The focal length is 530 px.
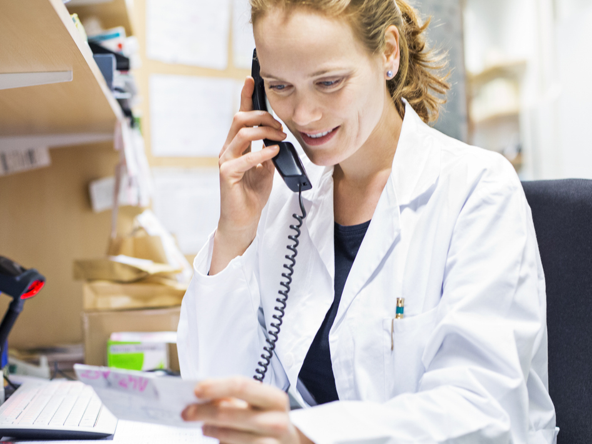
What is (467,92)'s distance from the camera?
101 inches

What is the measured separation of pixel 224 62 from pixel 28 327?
111 cm

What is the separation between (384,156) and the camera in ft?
3.35

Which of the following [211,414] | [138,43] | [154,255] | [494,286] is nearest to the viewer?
[211,414]

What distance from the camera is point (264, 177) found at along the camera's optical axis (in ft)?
3.36

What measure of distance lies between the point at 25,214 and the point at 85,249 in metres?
0.20

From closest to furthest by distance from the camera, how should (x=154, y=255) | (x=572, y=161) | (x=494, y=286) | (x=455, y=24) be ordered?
1. (x=494, y=286)
2. (x=154, y=255)
3. (x=455, y=24)
4. (x=572, y=161)

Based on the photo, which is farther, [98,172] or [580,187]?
[98,172]

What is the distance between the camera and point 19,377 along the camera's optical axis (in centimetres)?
115

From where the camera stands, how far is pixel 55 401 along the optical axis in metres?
0.94

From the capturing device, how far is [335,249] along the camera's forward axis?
97 centimetres

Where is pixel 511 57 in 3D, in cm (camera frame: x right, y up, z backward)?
(182, 139, -442)

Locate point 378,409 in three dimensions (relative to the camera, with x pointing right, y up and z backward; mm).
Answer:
(90, -204, -576)

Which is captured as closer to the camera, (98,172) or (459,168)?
(459,168)

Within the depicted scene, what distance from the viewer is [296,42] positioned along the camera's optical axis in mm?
780

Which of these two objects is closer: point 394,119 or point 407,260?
point 407,260

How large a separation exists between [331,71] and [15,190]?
122 centimetres

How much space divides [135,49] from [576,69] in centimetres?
281

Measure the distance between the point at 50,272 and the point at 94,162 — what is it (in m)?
0.36

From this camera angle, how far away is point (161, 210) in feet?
6.15

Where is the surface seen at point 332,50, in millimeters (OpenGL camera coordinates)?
(54, 254, -786)

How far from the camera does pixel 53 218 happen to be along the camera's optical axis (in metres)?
1.66

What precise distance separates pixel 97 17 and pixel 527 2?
3782 millimetres
